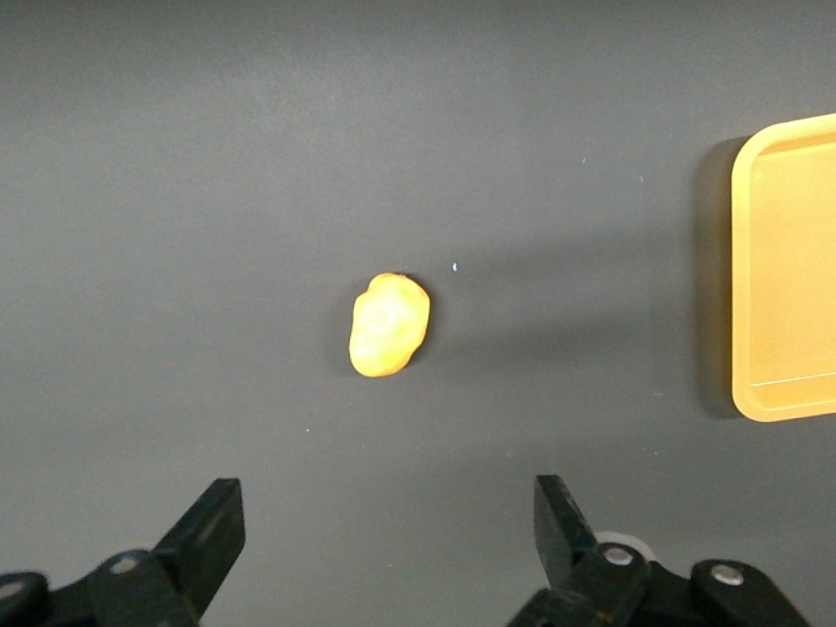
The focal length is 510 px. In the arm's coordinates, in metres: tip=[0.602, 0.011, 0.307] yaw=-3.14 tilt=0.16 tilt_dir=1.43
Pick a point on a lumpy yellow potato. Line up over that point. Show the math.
Lumpy yellow potato: pixel (393, 310)
Spot straight below the gripper: (417, 311)
Error right in the image ≈ -0.019 m
Error up in the image ≈ 0.003 m
Image right, in the arm's axes = (cos(yaw), sin(yaw)) = (cos(-3.14), sin(-3.14)) = (-1.000, -0.002)
Image up, in the arm's axes = (-sin(yaw), cos(yaw)) = (0.002, -1.000)
Move = error right × image right + error up × image up = -0.019 × (-1.000, -0.002) + 0.003 × (0.002, -1.000) = (0.019, -0.003) m
Target = tip + move = (0.602, 0.011) + (0.019, -0.003) = (0.621, 0.008) m
Distance to move = √(0.019² + (-0.003)²) = 0.019 m
Lined up already (within 0.02 m)? 0.019 < 0.02, so yes
